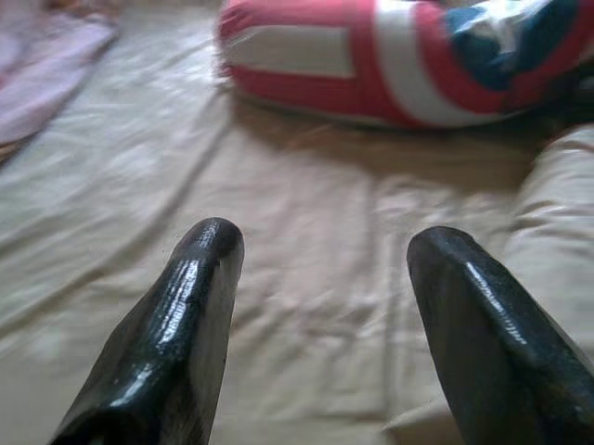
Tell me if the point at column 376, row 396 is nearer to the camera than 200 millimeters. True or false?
false
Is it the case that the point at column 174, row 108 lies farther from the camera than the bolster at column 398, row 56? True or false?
true
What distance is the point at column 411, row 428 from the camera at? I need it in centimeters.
about 29.0 centimeters
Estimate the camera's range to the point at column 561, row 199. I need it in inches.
about 17.4 inches
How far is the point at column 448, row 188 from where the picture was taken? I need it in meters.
about 0.583 meters
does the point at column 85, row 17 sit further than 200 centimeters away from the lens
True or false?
false
